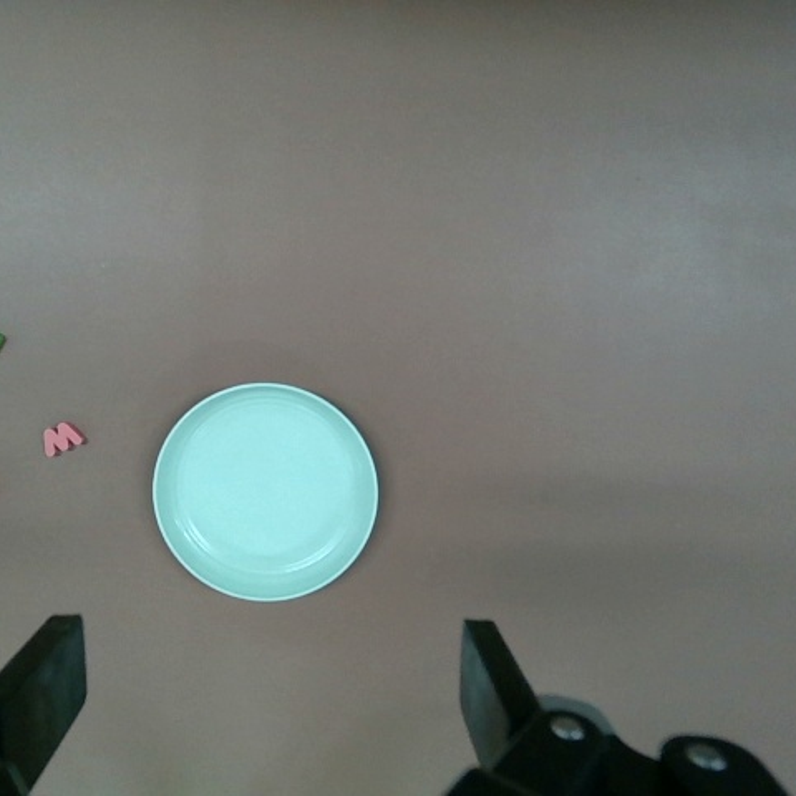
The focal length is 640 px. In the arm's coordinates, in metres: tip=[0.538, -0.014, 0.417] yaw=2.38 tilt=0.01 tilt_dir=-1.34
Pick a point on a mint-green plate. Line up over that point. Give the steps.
Mint-green plate: at (267, 490)
Where the gripper would land: (310, 418)
Error right in the image ≈ -0.039 m
Error up in the image ≈ -0.066 m
Image right, in the arm's axes = (cos(yaw), sin(yaw)) = (cos(2.38), sin(2.38)) = (-0.724, 0.690)
Image up, in the arm's axes = (-sin(yaw), cos(yaw)) = (-0.690, -0.724)
Move = error right × image right + error up × image up = -0.039 × (-0.724, 0.690) + (-0.066) × (-0.690, -0.724) = (0.074, 0.021) m
New position = tip + move = (0.538, -0.014) + (0.074, 0.021) = (0.612, 0.007) m
Distance to move = √(0.074² + 0.021²) = 0.077 m
Already lined up (within 0.02 m)? 0.077 ≥ 0.02, so no
